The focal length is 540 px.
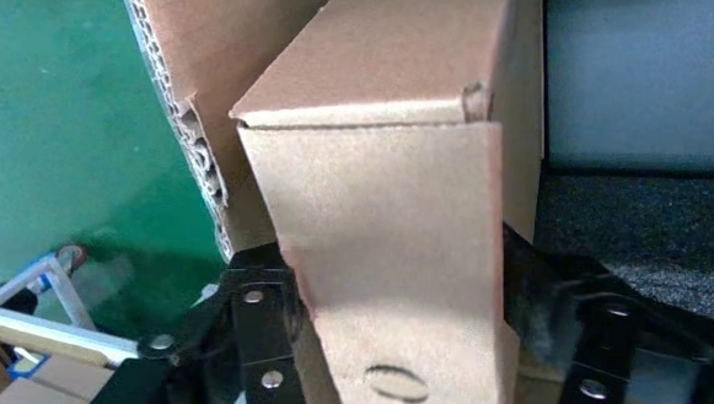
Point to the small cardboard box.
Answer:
(392, 221)

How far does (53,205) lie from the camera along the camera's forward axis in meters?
1.204

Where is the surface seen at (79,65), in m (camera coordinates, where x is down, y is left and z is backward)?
(-0.237, 0.484, -0.926)

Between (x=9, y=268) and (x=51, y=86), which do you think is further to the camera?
(x=9, y=268)

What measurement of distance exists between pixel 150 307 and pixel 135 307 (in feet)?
0.178

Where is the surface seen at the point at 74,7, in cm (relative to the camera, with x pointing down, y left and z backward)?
(-31.2, 45.4, -85.5)

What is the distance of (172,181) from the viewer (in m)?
1.007

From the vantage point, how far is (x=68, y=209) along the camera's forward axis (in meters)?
1.190

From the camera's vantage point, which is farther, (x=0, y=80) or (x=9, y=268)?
(x=9, y=268)

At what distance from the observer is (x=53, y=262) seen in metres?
1.225

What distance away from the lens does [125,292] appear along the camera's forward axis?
1.300m

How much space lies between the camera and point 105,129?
39.11 inches

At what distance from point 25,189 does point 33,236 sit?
6.37 inches

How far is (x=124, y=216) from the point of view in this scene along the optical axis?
3.696 feet

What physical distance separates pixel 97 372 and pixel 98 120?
0.496 m

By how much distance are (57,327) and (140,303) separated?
0.246m

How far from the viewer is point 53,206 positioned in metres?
1.204
